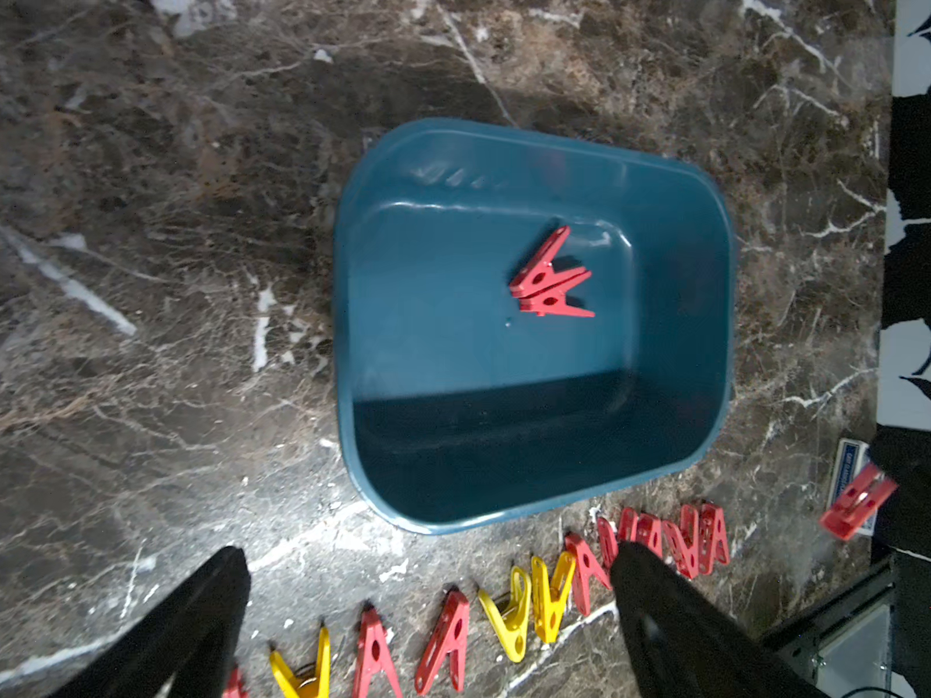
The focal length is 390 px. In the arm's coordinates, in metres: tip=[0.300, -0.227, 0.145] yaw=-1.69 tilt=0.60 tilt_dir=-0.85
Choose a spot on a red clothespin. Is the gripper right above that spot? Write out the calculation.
Red clothespin: at (448, 638)
Where the gripper would land: (358, 472)
Offset right in the image ≈ 0.069 m
Offset up in the image ≈ -0.124 m
Image right, in the arm's axes = (cos(yaw), sin(yaw)) = (cos(-1.69), sin(-1.69)) = (-0.119, -0.993)
Image up, in the arm's axes = (-sin(yaw), cos(yaw)) = (0.993, -0.119)
Move = offset right · image right + offset up · image up = 0.069 · (-0.119, -0.993) + (-0.124) · (0.993, -0.119) = (-0.131, -0.054) m
New position = tip + move = (0.300, -0.227) + (-0.131, -0.054) = (0.169, -0.281) m
Distance to move = √((-0.131)² + (-0.054)²) = 0.142 m
Lined up (within 0.02 m)? 0.142 ≥ 0.02, so no
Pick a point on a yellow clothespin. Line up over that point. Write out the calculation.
Yellow clothespin: at (511, 621)
Where the gripper would land: (358, 472)
Offset right in the image ≈ 0.117 m
Offset up in the image ≈ -0.130 m
Image right, in the arm's axes = (cos(yaw), sin(yaw)) = (cos(-1.69), sin(-1.69)) = (-0.119, -0.993)
Image up, in the arm's axes = (-sin(yaw), cos(yaw)) = (0.993, -0.119)
Move = offset right · image right + offset up · image up = 0.117 · (-0.119, -0.993) + (-0.130) · (0.993, -0.119) = (-0.143, -0.101) m
New position = tip + move = (0.300, -0.227) + (-0.143, -0.101) = (0.157, -0.328) m
Distance to move = √((-0.143)² + (-0.101)²) = 0.175 m
Lined up before moving (within 0.02 m)? 0.175 ≥ 0.02, so no
